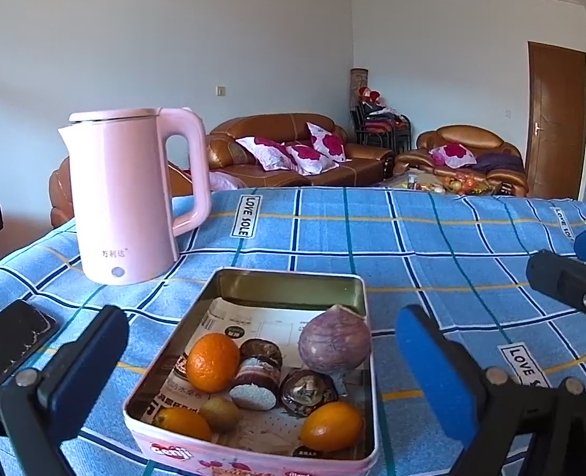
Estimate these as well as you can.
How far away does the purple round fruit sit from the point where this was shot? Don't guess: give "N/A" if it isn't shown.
about 19.9 centimeters
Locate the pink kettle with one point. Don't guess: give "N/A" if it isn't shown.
(128, 193)
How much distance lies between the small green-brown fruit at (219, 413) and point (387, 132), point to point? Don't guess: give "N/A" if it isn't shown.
about 399.7 centimeters
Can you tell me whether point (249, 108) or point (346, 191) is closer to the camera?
point (346, 191)
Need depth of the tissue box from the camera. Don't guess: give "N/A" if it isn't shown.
N/A
